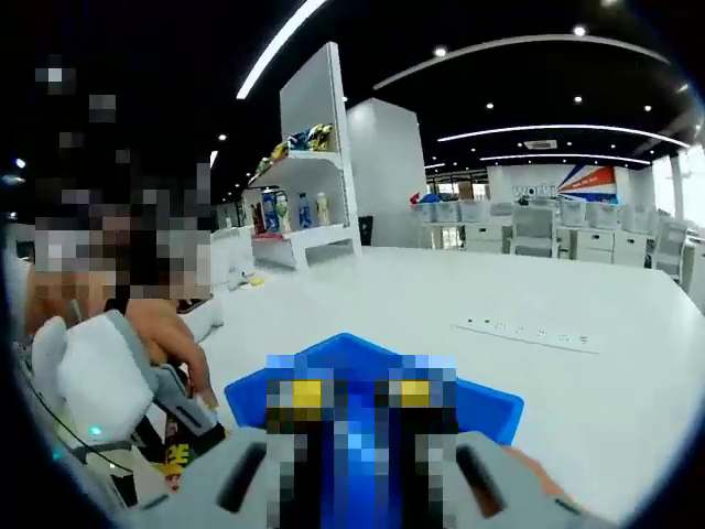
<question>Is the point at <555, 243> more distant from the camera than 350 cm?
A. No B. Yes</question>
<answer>A</answer>
